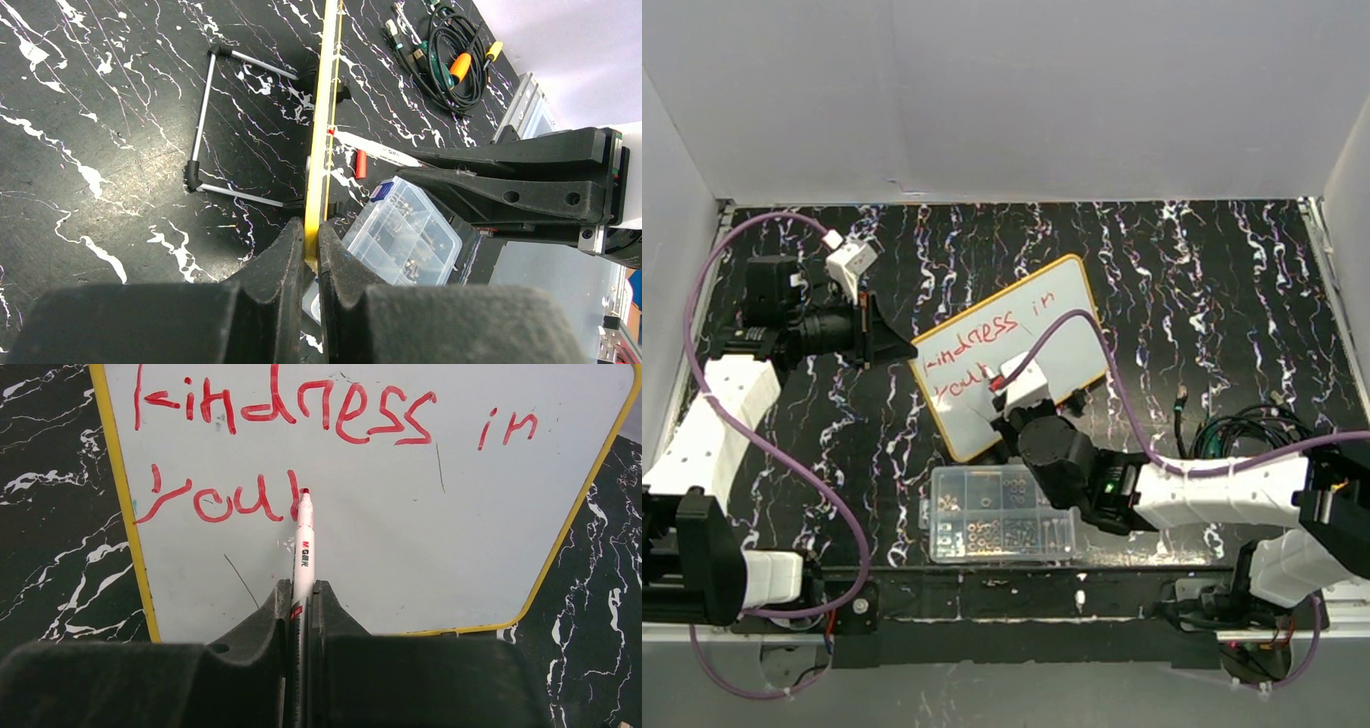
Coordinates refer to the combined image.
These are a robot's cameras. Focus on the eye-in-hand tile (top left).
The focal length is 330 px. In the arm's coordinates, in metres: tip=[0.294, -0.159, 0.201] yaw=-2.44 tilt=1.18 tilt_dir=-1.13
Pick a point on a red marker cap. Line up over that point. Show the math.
Red marker cap: pixel (360, 164)
Spot straight below the gripper: (204, 242)
Offset right in the picture ≈ 0.179 m
Offset up in the picture ≈ 0.103 m
Picture right, in the arm's axes = (cos(yaw), sin(yaw)) = (cos(-2.44), sin(-2.44)) = (-0.764, -0.645)
Picture up, in the arm's axes = (-sin(yaw), cos(yaw)) = (0.645, -0.764)
Move = offset right * picture right + offset up * picture up = 0.179 * (-0.764, -0.645) + 0.103 * (0.645, -0.764) = (-0.070, -0.194) m
Goal = tip + move = (0.294, -0.159) + (-0.070, -0.194) = (0.224, -0.353) m
Length of the move = sqrt((-0.070)^2 + (-0.194)^2) = 0.206 m
Lined up to begin with (within 0.02 m)? 0.206 >= 0.02, so no
